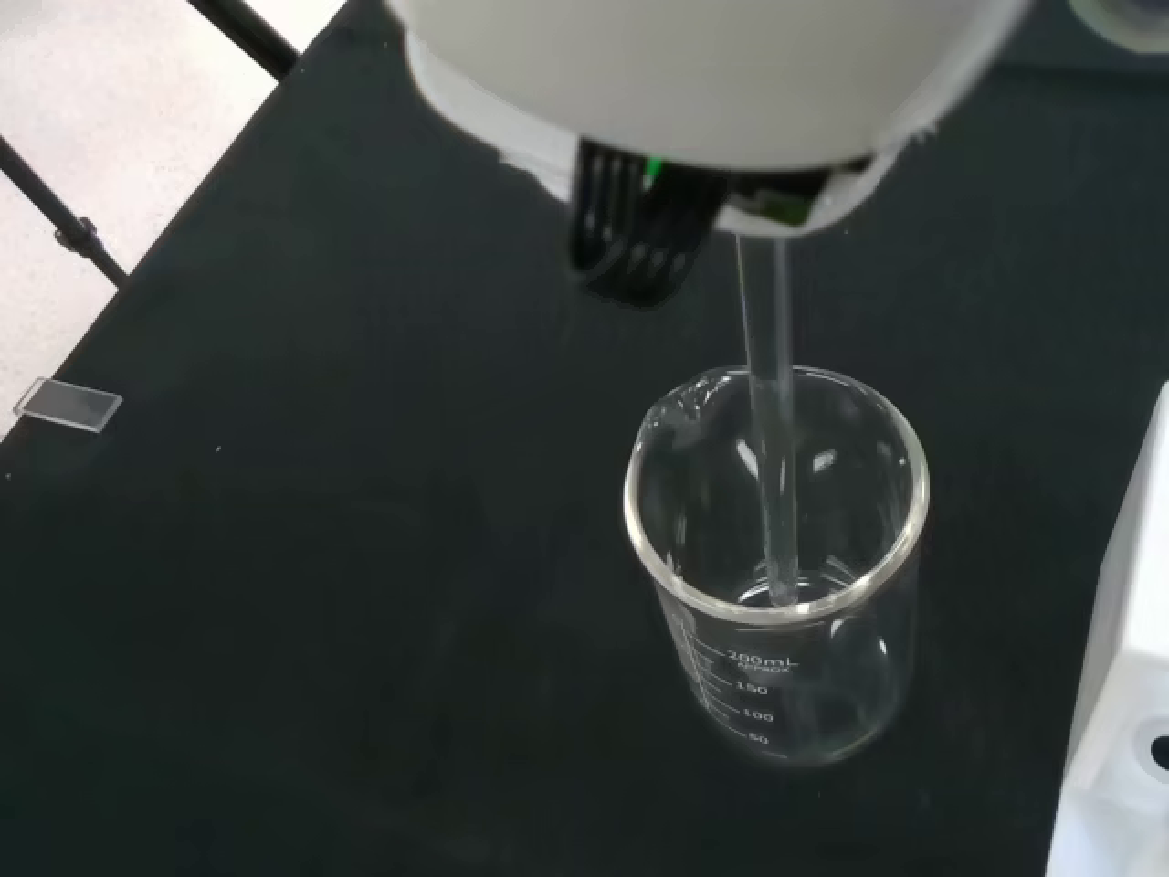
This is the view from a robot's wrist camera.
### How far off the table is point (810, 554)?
1.2 inches.

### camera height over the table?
12.2 inches.

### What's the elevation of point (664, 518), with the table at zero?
3.0 inches.

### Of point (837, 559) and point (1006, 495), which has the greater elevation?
Point (837, 559).

